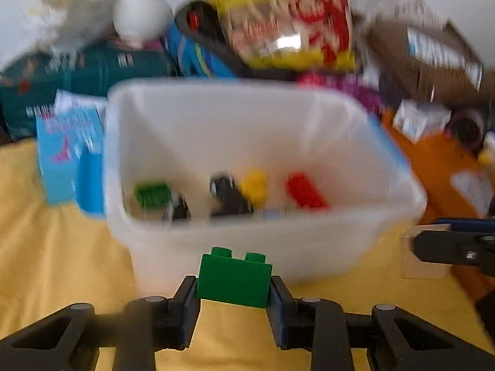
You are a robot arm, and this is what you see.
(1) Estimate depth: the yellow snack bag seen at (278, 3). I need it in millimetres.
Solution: 466
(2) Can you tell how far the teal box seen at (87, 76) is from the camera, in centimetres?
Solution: 41.3
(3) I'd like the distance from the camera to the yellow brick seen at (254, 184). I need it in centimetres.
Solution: 41.0
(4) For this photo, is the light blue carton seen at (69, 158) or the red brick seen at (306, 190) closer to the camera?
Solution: light blue carton
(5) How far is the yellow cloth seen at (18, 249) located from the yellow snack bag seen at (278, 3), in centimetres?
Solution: 49.9
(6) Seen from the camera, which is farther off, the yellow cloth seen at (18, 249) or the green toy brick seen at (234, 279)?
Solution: yellow cloth
